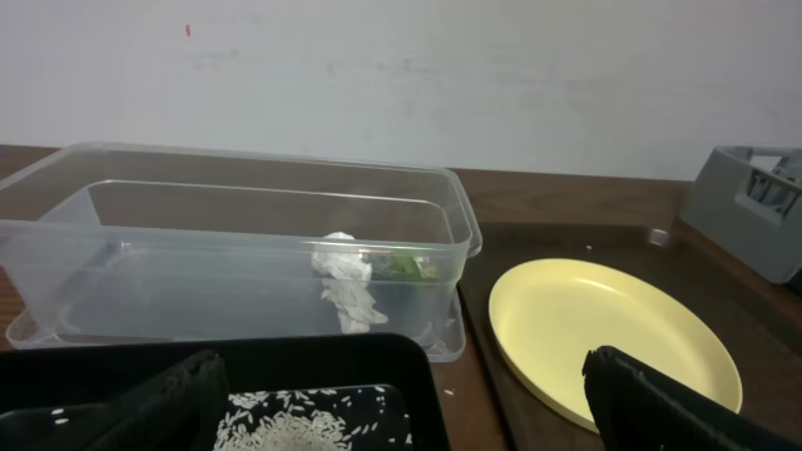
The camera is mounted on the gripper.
How far away along the pointing direction is the plate seen at column 572, row 306 from the gripper fingertips? In cm, please.
=> Around 22.6 cm to go.
Tell me the sideways distance I'd have to cover to line up with the plate seen at column 572, row 306. In cm, please.
=> Approximately 15.1 cm right.
